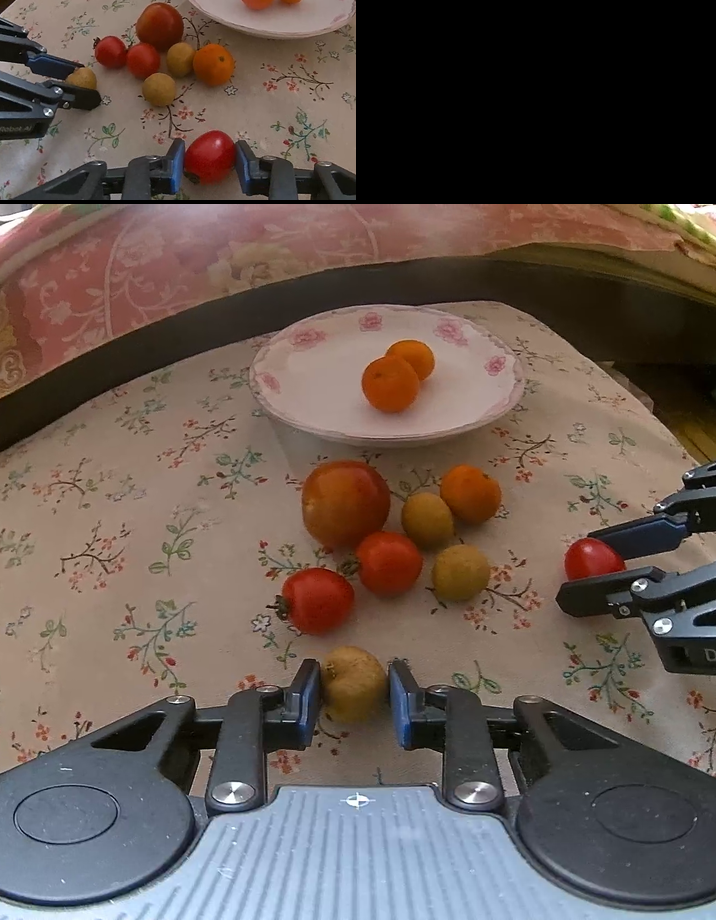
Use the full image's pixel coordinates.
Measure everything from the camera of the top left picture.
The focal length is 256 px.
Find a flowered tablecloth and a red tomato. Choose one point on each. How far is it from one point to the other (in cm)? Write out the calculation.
Flowered tablecloth: pixel (343, 95), depth ≈ 18.9 cm
Red tomato: pixel (210, 156), depth ≈ 13.2 cm
Gap in the image plane ≈ 11.4 cm
Depth gap = 18.9 − 13.2 = 5.7 cm
Straight-line distance = √(gap in the image plane² + depth gap²) = √(11.4² + 5.7²) = 12.7 cm
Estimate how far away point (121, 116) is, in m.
0.197
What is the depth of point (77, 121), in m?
0.195
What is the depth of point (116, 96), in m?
0.208
